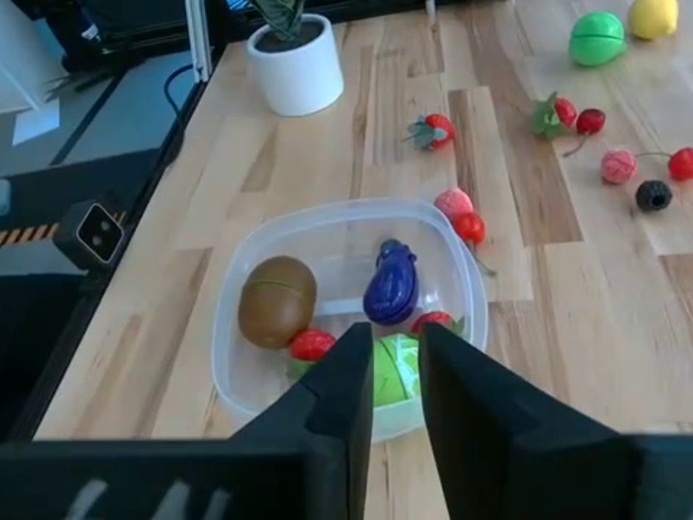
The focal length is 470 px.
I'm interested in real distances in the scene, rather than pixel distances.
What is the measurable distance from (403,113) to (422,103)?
0.98 inches

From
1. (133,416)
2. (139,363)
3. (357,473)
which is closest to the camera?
(357,473)

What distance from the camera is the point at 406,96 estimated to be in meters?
0.522

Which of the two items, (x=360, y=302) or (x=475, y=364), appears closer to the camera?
(x=475, y=364)

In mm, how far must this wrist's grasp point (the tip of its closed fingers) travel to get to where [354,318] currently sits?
235

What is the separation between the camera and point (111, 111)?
96.34 inches

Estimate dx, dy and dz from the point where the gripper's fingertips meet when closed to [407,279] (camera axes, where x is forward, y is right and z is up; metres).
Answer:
(0.192, 0.026, 0.007)

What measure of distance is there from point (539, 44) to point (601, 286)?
346 millimetres

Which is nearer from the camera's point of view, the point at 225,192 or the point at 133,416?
the point at 133,416

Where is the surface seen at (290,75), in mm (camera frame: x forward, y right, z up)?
(506, -59, 197)

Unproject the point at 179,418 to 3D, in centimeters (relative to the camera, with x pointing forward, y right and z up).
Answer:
(32.4, -11.4, -10.9)

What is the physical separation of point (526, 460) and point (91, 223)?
442 mm

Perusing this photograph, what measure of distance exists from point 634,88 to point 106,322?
20.79 inches

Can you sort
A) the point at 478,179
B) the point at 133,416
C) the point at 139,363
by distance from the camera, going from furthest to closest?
the point at 478,179, the point at 139,363, the point at 133,416

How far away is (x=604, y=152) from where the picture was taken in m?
0.399

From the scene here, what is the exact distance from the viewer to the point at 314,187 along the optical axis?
454 mm

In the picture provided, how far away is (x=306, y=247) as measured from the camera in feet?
1.224

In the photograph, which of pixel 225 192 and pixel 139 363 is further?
pixel 225 192

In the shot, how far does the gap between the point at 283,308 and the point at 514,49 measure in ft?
1.393

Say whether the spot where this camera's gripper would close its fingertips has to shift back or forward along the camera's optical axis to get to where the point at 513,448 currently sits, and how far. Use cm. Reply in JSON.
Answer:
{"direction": "back", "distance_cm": 5.2}

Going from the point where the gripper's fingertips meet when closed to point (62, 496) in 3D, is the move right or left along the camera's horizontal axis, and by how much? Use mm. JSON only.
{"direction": "left", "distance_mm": 36}

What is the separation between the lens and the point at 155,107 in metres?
2.372

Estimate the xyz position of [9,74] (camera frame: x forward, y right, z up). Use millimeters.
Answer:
(2559, -1815, 998)

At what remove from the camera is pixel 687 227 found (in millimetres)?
332

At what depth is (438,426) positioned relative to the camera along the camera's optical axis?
0.290 feet

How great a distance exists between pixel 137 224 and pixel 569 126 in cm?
41.9

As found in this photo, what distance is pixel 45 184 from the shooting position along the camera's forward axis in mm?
2136
